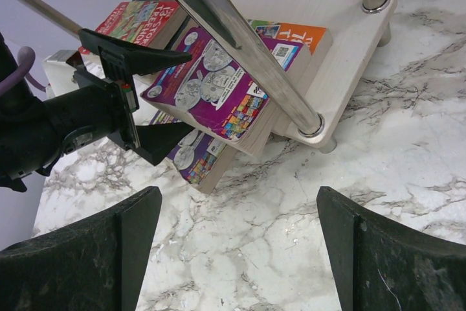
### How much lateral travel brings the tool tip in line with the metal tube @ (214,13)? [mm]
Left: 13 millimeters.

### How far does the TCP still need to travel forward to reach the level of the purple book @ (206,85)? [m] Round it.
0.20 meters.

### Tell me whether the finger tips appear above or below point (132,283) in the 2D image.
Above.

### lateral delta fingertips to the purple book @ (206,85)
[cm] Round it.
Left: 4 centimeters.

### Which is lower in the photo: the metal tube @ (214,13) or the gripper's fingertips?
The gripper's fingertips.

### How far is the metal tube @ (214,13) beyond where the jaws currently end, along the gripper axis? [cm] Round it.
9 centimeters.

